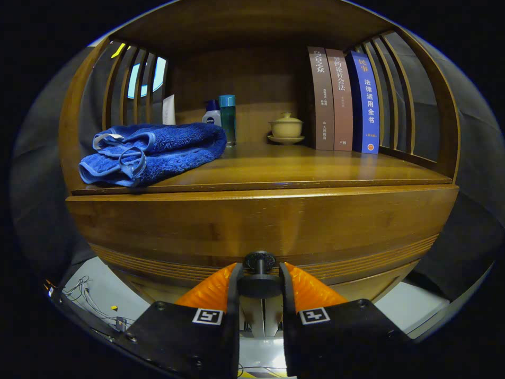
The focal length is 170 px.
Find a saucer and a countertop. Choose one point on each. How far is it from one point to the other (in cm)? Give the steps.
Saucer: at (286, 140), depth ≈ 34.8 cm
Countertop: at (290, 169), depth ≈ 16.3 cm
Gap across the image ≈ 10.7 cm
Depth gap = 34.8 - 16.3 = 18.5 cm
Straight-line distance = √(gap across the image² + depth gap²) = √(10.7² + 18.5²) = 21.4 cm
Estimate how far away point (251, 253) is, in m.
0.14
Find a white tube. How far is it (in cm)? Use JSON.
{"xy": [168, 109], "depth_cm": 31.5}
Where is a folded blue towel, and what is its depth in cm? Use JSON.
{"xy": [152, 152], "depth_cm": 14.0}
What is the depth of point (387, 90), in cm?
21.1
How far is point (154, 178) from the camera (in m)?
0.13
